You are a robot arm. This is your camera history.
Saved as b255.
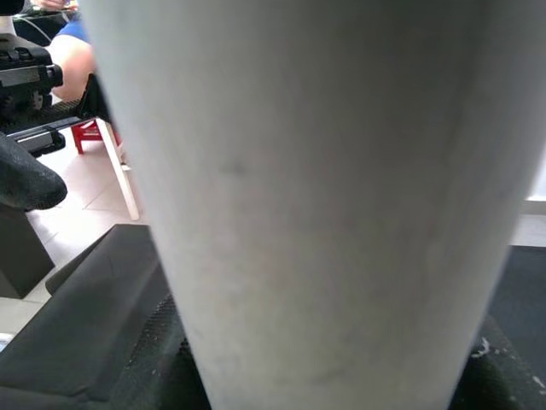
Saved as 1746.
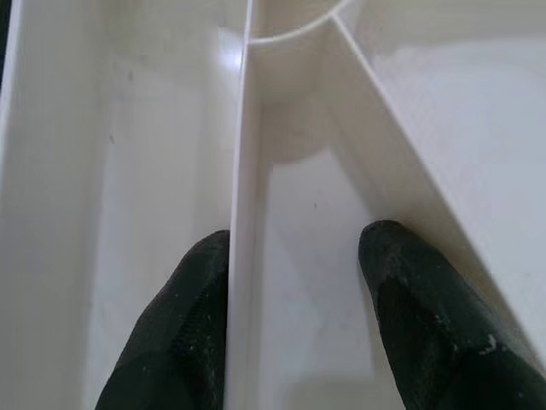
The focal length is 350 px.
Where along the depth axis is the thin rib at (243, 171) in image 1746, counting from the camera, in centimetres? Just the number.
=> 8.9
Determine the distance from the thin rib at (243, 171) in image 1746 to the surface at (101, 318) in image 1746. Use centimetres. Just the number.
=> 5.9
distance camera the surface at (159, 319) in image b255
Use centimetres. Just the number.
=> 7.0
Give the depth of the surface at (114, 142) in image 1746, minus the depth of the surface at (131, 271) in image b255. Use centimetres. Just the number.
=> -20.7
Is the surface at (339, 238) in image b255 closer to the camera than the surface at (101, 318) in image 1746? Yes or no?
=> yes
